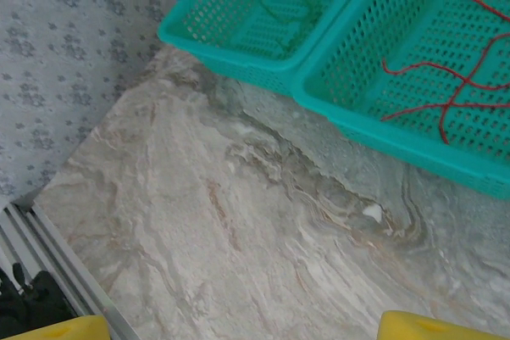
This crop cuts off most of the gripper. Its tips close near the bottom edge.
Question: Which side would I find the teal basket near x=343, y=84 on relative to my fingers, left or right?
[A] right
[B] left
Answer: A

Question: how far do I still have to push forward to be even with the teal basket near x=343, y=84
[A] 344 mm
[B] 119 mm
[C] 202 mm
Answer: A

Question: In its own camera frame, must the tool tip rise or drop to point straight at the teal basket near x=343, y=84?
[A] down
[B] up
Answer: B

